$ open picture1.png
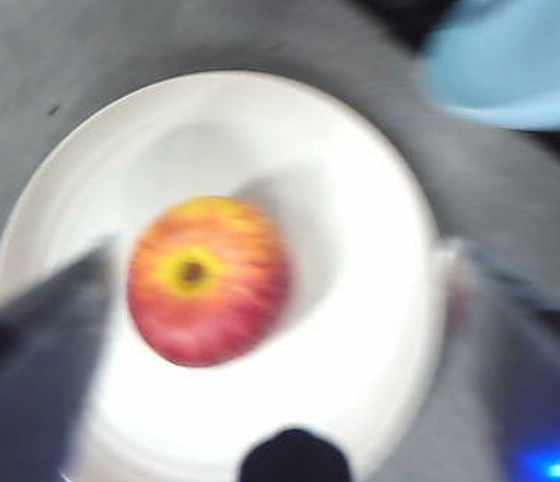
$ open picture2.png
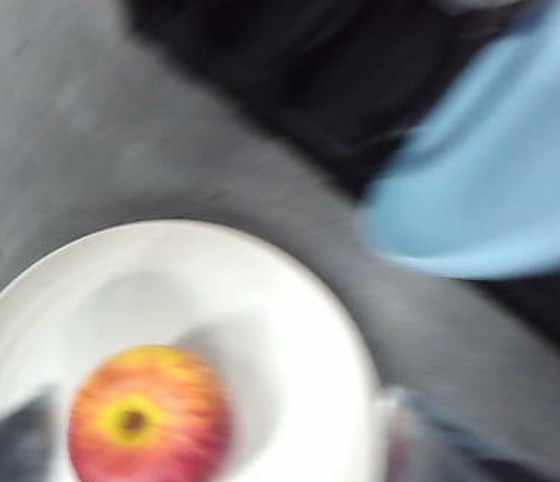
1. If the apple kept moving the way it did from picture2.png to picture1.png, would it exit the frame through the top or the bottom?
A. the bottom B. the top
B
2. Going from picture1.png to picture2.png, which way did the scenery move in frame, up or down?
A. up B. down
B
